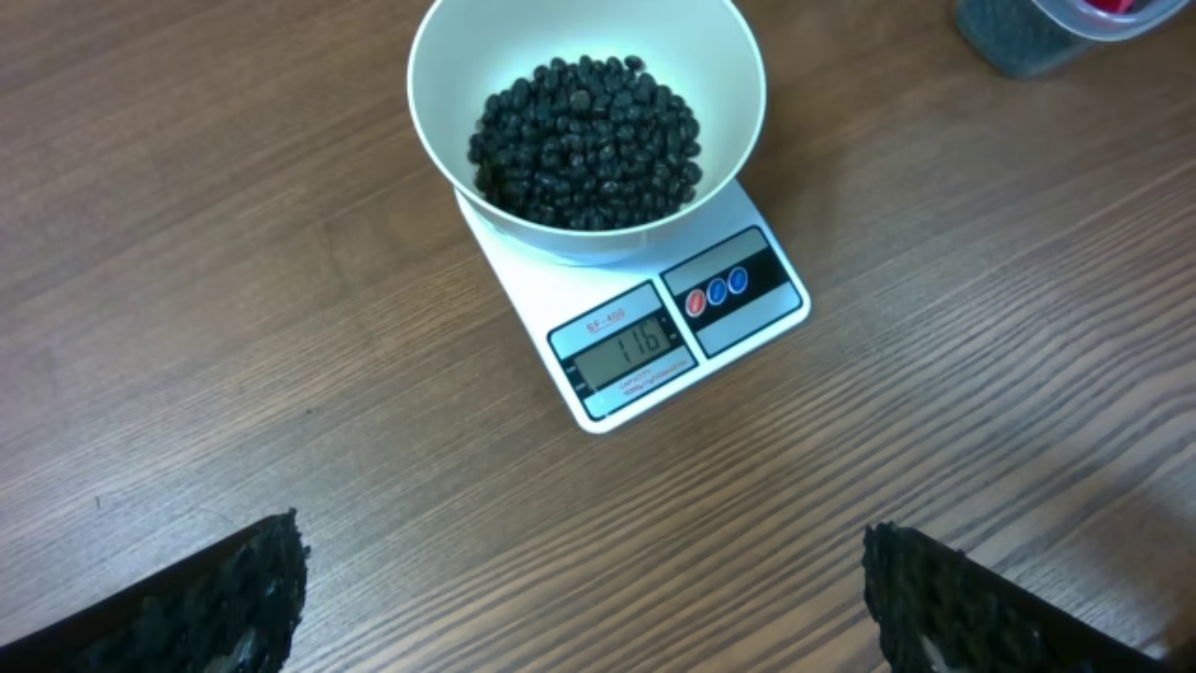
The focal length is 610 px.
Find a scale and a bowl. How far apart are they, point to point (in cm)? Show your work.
Scale: at (641, 324), depth: about 33.5 cm
Bowl: at (483, 38), depth: about 31.8 cm
Difference across the image: about 17.3 cm
Depth difference = 33.5 - 31.8 = 1.7 cm
Straight-line distance = sqrt(difference across the image^2 + depth difference^2) = sqrt(17.3^2 + 1.7^2) = 17.4 cm
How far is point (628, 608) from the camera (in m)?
0.314
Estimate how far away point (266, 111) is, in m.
0.383
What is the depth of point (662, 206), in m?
0.322
